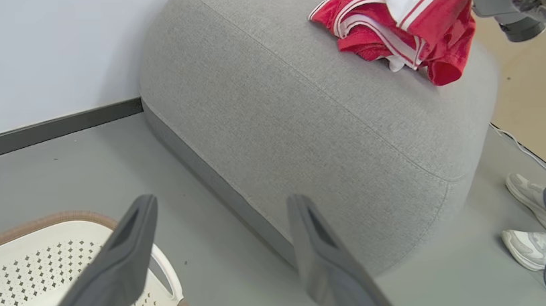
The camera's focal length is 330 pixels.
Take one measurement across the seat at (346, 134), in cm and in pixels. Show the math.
Physical size ≈ 53.5 cm
Endpoints: (143, 47), (470, 188)
Size in pixels = √((470 − 143)² + (188 − 47)²) = 356 px
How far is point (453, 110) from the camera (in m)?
0.47
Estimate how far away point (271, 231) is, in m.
0.55
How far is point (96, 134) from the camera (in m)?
0.67
